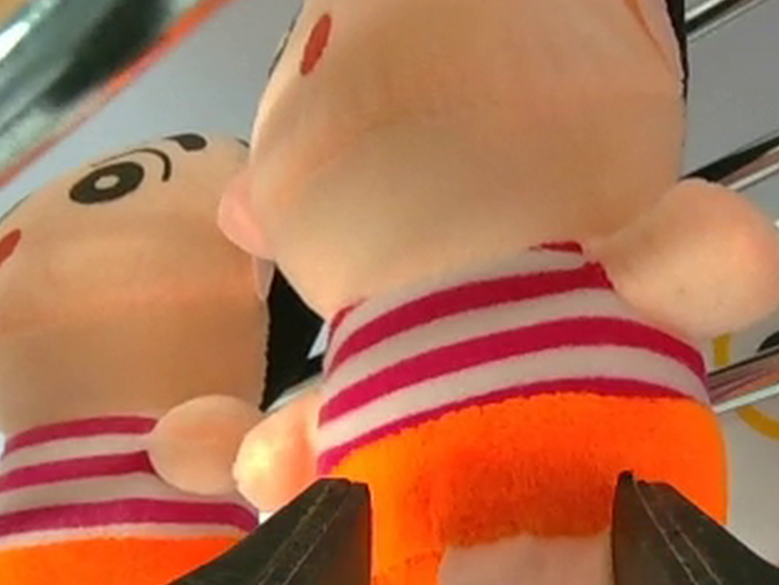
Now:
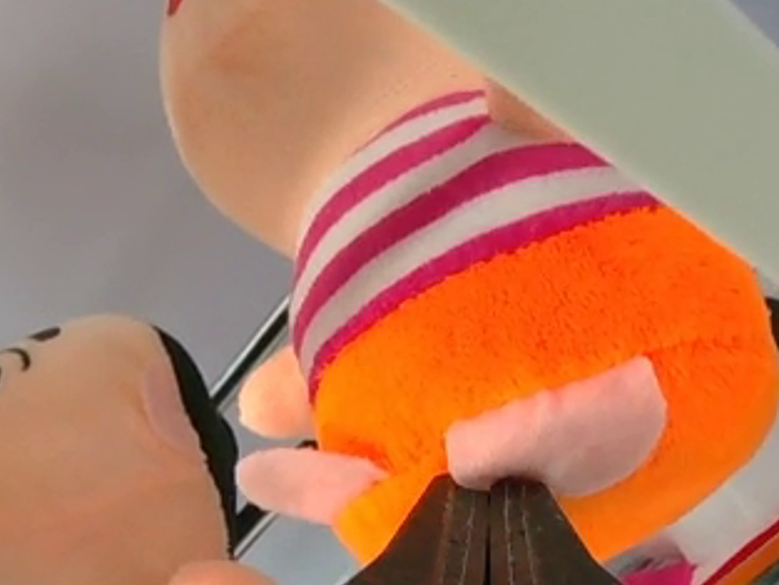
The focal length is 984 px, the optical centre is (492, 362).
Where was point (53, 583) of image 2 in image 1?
[503, 172]
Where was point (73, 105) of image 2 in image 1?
out of view
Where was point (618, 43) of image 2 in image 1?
out of view
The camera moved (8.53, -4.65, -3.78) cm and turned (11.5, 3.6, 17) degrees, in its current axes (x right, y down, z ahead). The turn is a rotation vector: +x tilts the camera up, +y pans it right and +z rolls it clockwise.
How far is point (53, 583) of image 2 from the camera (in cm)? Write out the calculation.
Same point in image 1: (503, 172)
Lens distortion: small
Corrected for the turn = (503, 172) rotated by (-11.5, -3.6, -17) degrees = (416, 383)
Disparity in x = 416 - 53 = 363 px
Pixels from centre = 416 - 492 = -76 px
Depth = (focal length * move right - pixels from centre * move ahead) / disparity = (984 * 8.53 - (-76) * (-3.78)) / 363 = (8393.52 - 287.28) / 363 = 8106.24 / 363 = 22.3 cm
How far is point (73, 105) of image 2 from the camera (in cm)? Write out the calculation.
Same point in image 1: out of view, so can't triangulate
Depth: about 35.4 cm
